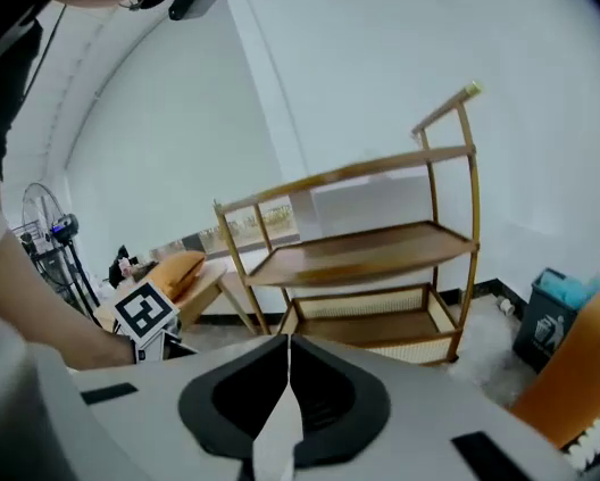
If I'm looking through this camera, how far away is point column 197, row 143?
32.7in.

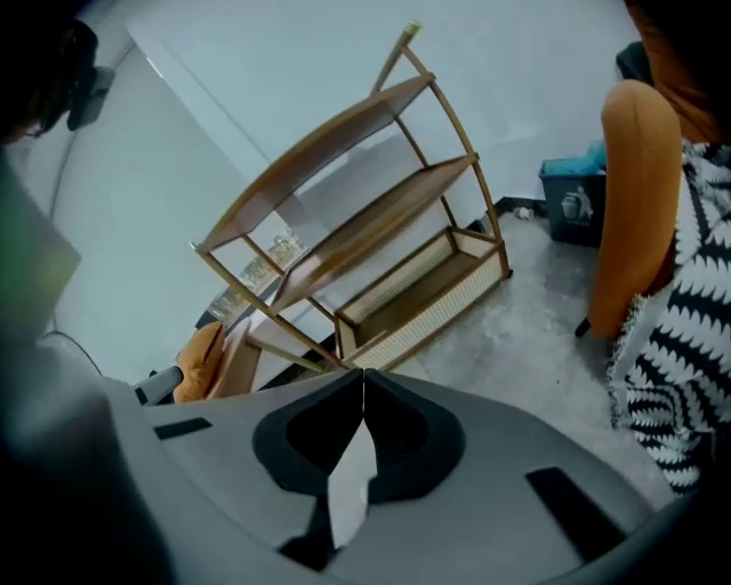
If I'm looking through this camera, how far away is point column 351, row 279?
27.0in.

